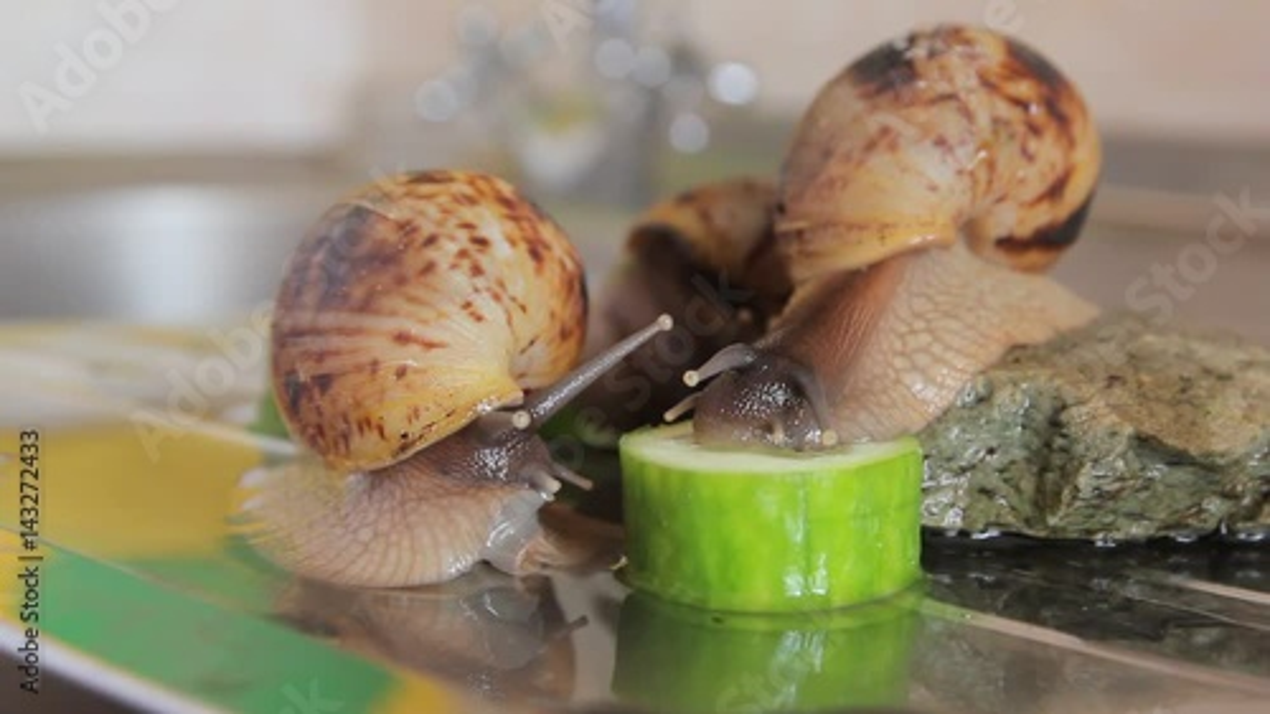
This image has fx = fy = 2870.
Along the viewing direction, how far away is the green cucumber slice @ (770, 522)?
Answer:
Roughly 425 millimeters
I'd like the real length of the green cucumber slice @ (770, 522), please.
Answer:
Roughly 44 millimeters
